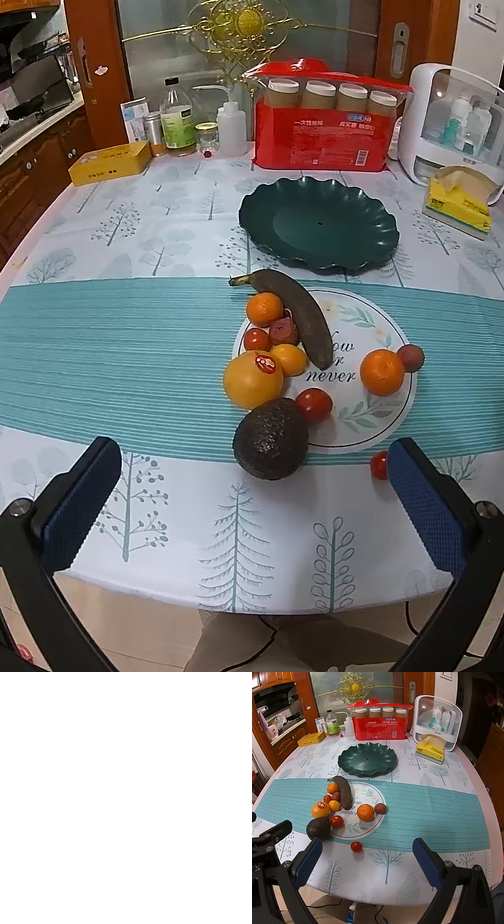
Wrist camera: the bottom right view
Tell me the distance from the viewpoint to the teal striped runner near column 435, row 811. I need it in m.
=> 0.332
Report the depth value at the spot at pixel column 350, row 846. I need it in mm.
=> 271
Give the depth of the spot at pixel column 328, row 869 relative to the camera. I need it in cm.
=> 23.0
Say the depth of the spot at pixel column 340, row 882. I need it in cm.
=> 21.2
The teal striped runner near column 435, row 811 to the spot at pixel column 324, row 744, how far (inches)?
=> 27.0
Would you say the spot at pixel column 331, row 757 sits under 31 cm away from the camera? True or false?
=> False.
